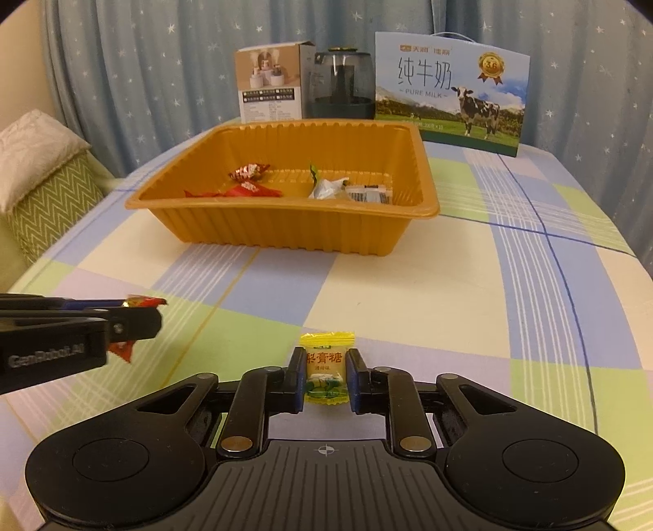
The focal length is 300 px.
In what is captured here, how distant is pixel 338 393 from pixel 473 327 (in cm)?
12.2

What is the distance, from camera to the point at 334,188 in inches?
11.89

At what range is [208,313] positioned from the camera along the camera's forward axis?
22.4cm

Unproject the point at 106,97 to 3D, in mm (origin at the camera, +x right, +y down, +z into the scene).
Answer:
(-882, -745, 813)

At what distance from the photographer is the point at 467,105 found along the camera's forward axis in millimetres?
430

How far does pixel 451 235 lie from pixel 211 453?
286 mm

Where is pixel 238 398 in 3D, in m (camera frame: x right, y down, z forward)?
(-0.023, 0.031, 0.074)

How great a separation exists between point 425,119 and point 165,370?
1.769 ft

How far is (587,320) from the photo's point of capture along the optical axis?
192mm

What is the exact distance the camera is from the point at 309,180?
368 millimetres

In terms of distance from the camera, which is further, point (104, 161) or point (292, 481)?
point (104, 161)

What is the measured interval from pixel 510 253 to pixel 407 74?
1.225ft

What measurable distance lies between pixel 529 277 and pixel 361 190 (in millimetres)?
188

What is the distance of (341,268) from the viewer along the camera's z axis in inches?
10.00

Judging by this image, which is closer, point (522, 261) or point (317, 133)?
point (522, 261)

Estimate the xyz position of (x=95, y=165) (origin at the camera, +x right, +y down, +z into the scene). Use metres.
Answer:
(-0.974, -0.493, 0.943)

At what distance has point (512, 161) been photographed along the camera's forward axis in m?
0.440

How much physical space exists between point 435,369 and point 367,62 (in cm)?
52.0

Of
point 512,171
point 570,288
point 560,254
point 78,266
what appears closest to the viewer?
point 570,288

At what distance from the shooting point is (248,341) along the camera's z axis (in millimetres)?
205

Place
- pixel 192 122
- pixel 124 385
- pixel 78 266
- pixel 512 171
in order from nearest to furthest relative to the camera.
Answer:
pixel 124 385
pixel 78 266
pixel 512 171
pixel 192 122

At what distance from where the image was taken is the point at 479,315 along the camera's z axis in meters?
0.210

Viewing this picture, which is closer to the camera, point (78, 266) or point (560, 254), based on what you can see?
point (560, 254)
